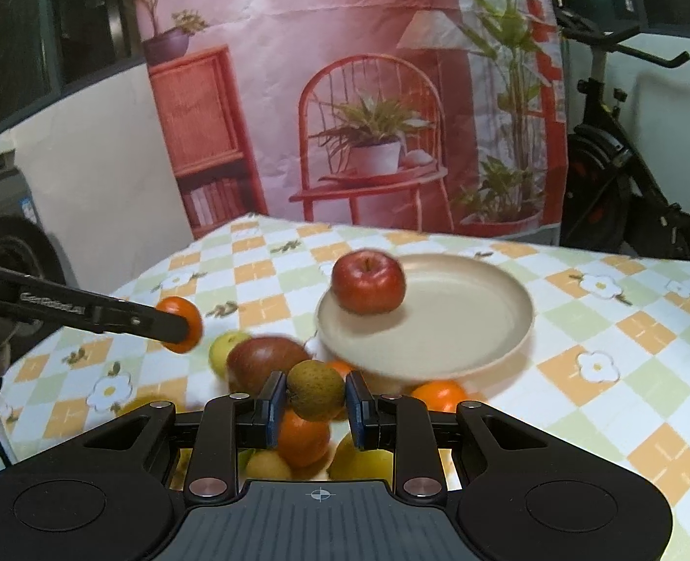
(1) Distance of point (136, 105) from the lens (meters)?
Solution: Approx. 0.972 metres
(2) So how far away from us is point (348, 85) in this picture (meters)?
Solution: Approx. 0.852 metres
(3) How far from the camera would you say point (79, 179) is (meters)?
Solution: Approx. 1.015 metres
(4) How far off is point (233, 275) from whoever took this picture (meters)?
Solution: Approx. 0.490 metres
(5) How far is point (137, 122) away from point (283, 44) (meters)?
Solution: Approx. 0.594 metres
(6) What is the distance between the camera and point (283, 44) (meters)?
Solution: Approx. 0.765 metres
